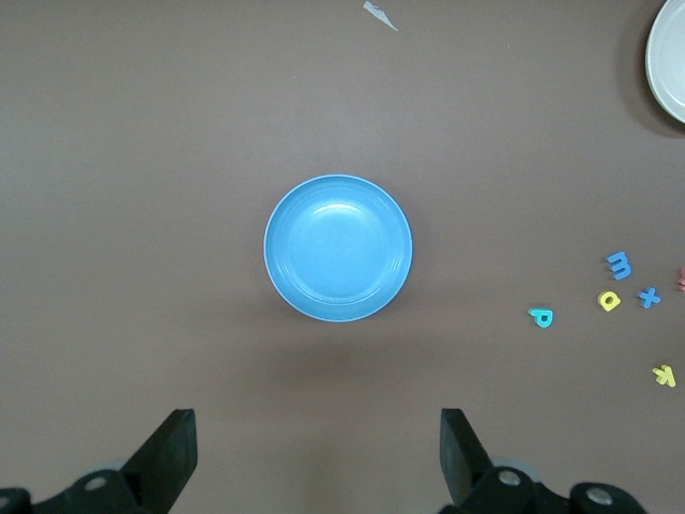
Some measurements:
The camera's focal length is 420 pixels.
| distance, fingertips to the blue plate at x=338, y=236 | 16 in. |
